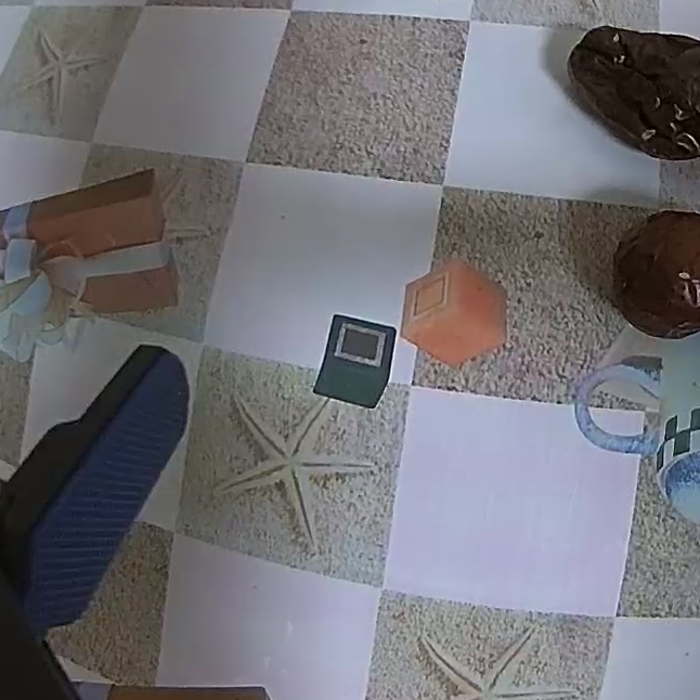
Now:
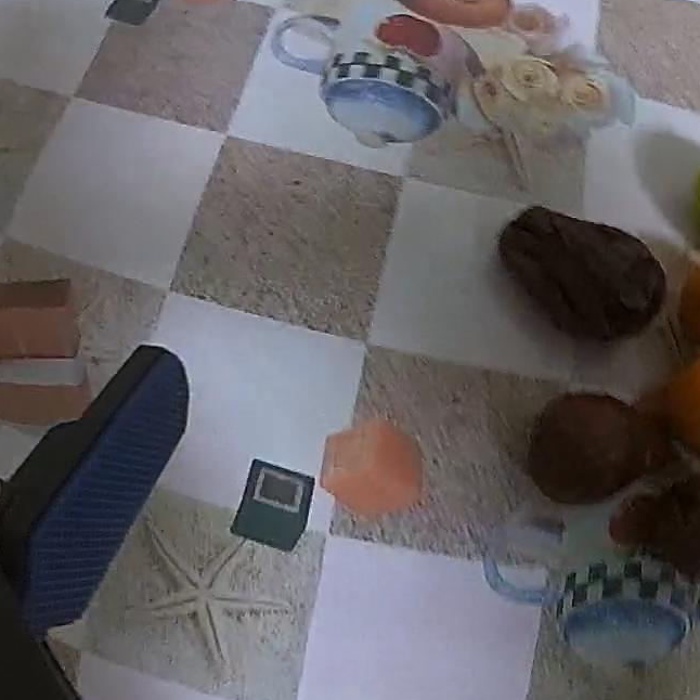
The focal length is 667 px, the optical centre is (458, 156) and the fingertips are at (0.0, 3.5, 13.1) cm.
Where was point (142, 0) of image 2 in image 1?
out of view
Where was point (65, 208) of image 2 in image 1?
[145, 107]
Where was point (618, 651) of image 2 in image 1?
out of view
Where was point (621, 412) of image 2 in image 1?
out of view
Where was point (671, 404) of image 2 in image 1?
out of view
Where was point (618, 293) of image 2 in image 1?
[697, 107]
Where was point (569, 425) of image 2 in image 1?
[656, 253]
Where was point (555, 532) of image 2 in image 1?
[651, 370]
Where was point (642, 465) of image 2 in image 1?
out of view
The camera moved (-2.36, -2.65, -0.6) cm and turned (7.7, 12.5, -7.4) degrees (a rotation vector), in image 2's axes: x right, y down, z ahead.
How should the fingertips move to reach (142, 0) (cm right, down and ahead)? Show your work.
In image 1: out of view, so can't triangulate
Estimated depth ≈ 25.7 cm
Right of the camera ≈ -13.5 cm
Down from the camera ≈ -6.7 cm
From the fingertips = (right, down, depth) − fingertips = (-13.5, -6.7, 25.7) − (0.0, 3.5, 13.1) = (-13.5, -10.2, 12.6) cm
Between the fingers? no
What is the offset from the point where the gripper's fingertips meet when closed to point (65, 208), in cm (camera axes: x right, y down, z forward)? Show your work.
In image 1: (145, 107)
Lens distortion: too large to triangulate
Estimated depth ≈ 20.7 cm
Right of the camera ≈ -13.9 cm
Down from the camera ≈ 1.8 cm
From the fingertips = (right, down, depth) − fingertips = (-13.9, 1.8, 20.7) − (0.0, 3.5, 13.1) = (-13.9, -1.7, 7.6) cm
Between the fingers? no
